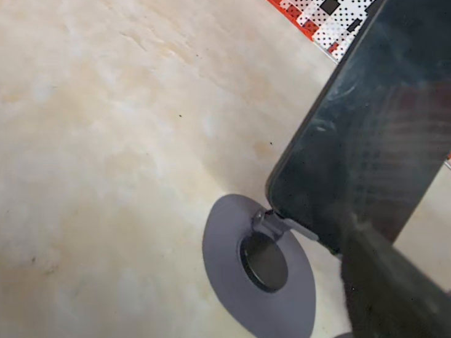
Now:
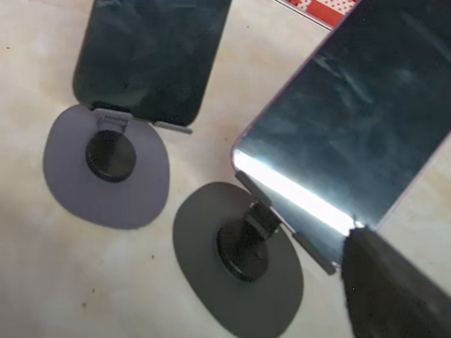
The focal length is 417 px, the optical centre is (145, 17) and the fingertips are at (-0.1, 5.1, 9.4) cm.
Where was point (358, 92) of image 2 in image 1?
out of view
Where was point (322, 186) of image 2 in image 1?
out of view
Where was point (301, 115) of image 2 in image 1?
out of view
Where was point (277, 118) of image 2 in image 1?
out of view
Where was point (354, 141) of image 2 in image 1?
out of view
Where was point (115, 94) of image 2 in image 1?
[306, 212]
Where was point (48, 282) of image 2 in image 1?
out of view
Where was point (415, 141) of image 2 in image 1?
out of view
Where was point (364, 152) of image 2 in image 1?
out of view
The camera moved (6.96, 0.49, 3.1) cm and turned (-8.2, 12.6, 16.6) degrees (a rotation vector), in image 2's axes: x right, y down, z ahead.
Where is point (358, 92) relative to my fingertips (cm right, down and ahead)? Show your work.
Match in image 1: out of view, so can't triangulate
Estimated depth ≈ 21.8 cm
Right of the camera ≈ 11.2 cm
Down from the camera ≈ 3.7 cm
From the fingertips = (right, down, depth) − fingertips = (11.2, 3.7, 21.8) − (-0.1, 5.1, 9.4) = (11.3, -1.4, 12.4) cm
Between the fingers? no
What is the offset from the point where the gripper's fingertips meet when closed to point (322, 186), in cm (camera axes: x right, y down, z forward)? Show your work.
Match in image 1: out of view, so can't triangulate
Estimated depth ≈ 20.7 cm
Right of the camera ≈ 8.8 cm
Down from the camera ≈ 7.8 cm
From the fingertips = (right, down, depth) − fingertips = (8.8, 7.8, 20.7) − (-0.1, 5.1, 9.4) = (8.9, 2.7, 11.3) cm
Between the fingers? no
